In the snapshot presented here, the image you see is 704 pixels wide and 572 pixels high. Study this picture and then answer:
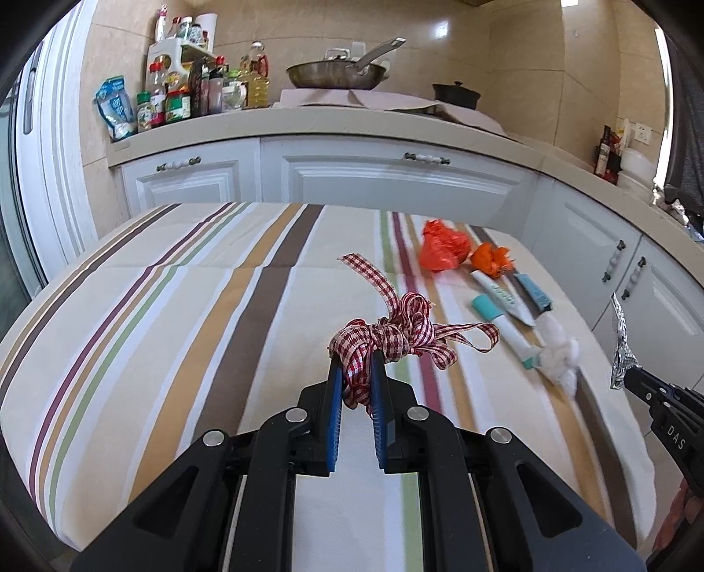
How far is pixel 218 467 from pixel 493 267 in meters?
0.31

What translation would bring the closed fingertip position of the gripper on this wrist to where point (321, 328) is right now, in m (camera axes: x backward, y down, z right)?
(-0.082, -0.008, -0.027)

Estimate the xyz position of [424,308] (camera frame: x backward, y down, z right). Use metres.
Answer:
(-0.138, 0.007, 0.036)

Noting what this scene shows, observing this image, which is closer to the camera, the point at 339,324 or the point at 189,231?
the point at 339,324

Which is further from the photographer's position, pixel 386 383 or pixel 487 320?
pixel 487 320

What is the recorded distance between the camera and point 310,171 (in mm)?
572

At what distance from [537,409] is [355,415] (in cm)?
13.7

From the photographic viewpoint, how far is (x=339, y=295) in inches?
9.74

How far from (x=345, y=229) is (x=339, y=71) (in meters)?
0.56

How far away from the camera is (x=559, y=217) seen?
59.9cm

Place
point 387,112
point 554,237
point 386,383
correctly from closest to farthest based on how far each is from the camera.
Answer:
point 386,383 → point 387,112 → point 554,237

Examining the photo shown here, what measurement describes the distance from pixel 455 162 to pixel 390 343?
2.109 ft

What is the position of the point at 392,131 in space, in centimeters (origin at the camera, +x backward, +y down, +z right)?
(-52.2, -36.8, 8.2)

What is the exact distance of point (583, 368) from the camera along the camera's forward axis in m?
0.18

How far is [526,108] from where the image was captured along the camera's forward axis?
0.70 m

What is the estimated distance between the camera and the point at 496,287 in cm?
26.0

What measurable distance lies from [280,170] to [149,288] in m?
0.43

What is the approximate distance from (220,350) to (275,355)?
4.4cm

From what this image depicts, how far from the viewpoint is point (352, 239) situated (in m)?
0.35

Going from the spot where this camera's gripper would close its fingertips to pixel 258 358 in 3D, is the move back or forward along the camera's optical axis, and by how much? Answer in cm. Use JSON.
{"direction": "forward", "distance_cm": 5.3}

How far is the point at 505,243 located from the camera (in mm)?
399

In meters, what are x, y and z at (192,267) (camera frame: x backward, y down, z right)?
(-0.268, -0.032, -0.186)

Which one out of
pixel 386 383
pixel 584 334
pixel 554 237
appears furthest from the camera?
pixel 554 237

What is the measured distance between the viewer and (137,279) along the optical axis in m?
0.24

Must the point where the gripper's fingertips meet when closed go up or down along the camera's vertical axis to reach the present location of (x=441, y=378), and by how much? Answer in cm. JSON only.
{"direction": "down", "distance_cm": 2.5}

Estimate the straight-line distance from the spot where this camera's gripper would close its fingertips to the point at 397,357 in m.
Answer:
0.02

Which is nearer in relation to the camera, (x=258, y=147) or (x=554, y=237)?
(x=258, y=147)
